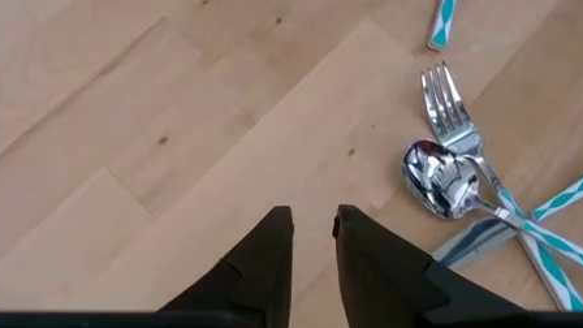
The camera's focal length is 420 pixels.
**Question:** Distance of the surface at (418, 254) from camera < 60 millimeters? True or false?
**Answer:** False.

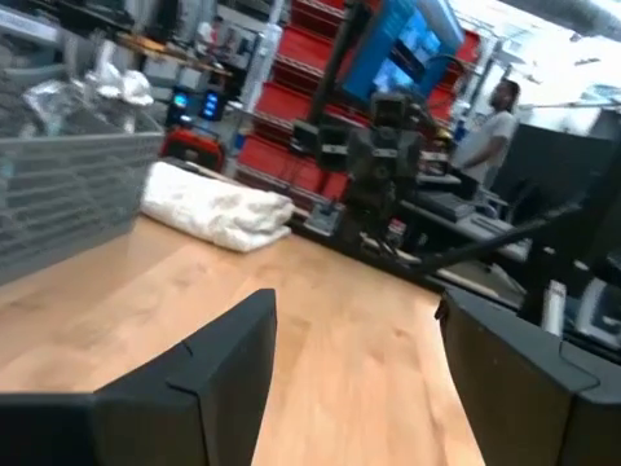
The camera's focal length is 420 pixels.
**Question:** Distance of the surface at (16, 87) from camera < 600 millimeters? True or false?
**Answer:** True.

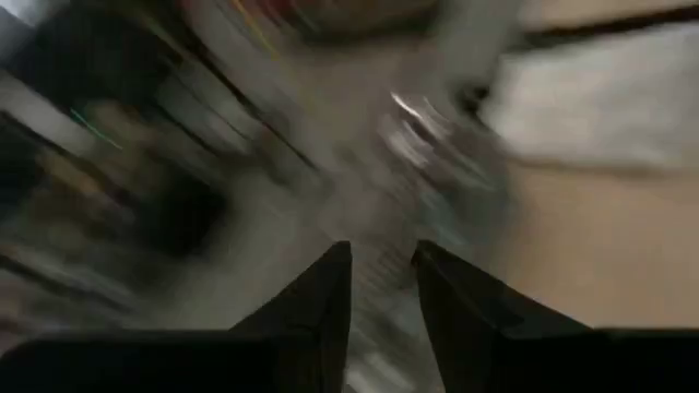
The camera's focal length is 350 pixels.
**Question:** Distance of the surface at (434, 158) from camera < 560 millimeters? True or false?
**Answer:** True.

